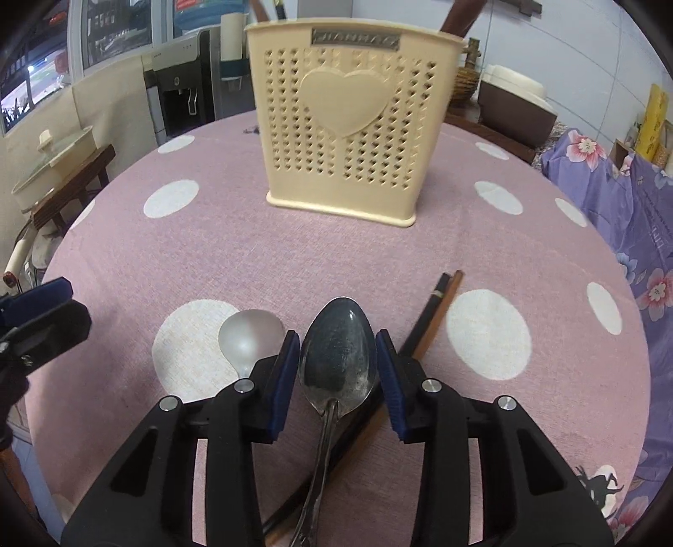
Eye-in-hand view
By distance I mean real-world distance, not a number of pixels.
> I want to know how far the spot at column 425, row 103 is from the spot at column 263, row 219.
About 15.3 cm.
> The spot at column 379, row 155 is how far from the camera?
It's 16.8 cm away.
> I want to know how far the spot at column 524, row 172 is from the camera.
34.2 cm.
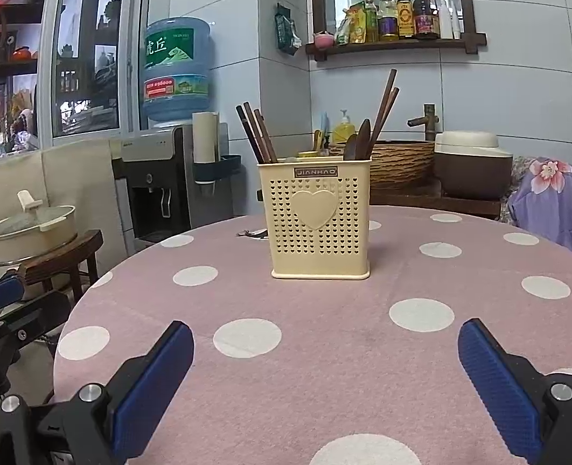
> I want to know how far the spot at column 139, row 165 is from the spot at column 65, row 224.
About 50.3 cm.
> The spot at column 360, row 98 is how far from the camera?
It's 132.1 cm away.
> I want to know how far the spot at column 120, row 391 is from the camera.
7.1 cm.
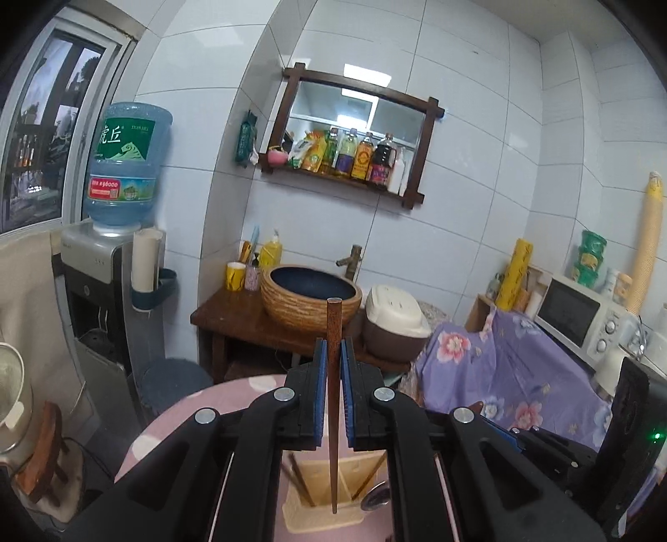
> I want to know how far the spot at column 268, row 138 is from the spot at column 226, row 81.
About 41.8 cm.
> The spot at column 306, row 231 is how far from the camera?
It's 115.8 cm away.
> I want to know how far the spot at column 138, row 194 is from the camera.
56.4 cm.
